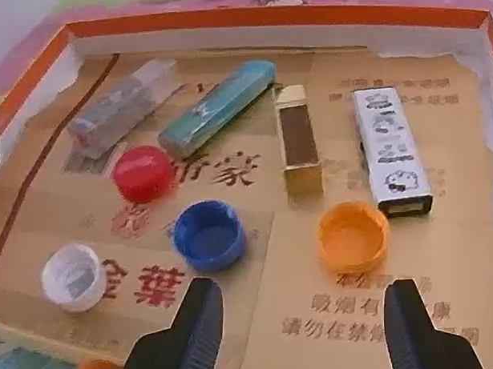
> Which of the orange cap seen at x=353, y=232 or the blue cap seen at x=209, y=234 would a right-to-left scan of the image pass over second?
the blue cap
> Suppose the orange cap seen at x=353, y=232 leans over sideways onto the blue cap seen at x=209, y=234. Which side of the orange cap seen at x=353, y=232 should be propped, right or left, camera's view?
left
